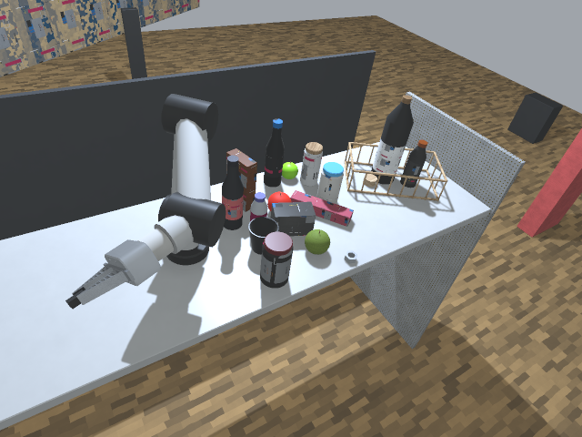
Depth estimate for the bottle at (415, 164), please. (in m) approximately 1.36 m
Distance of the box at (326, 208) from the lens? (in m) approximately 1.23 m
Less than 1 m between the lens and the jar at (311, 164)? nope
